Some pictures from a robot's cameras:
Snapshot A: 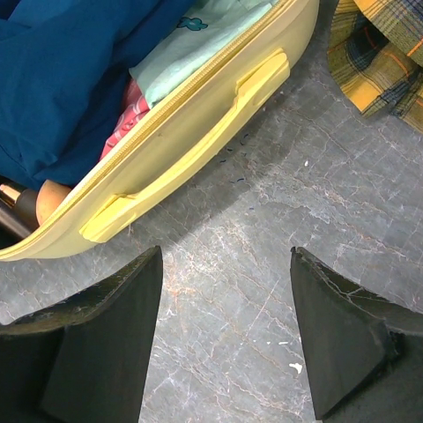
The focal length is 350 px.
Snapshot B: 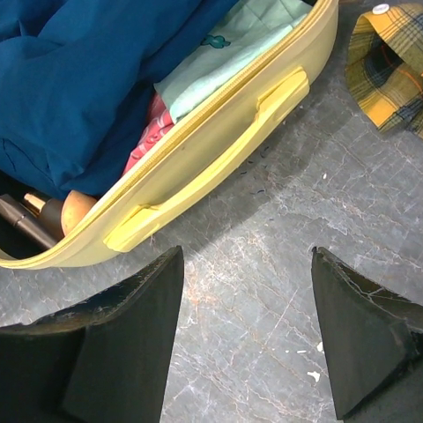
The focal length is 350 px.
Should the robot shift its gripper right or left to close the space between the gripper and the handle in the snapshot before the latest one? left
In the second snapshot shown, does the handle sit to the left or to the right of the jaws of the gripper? right
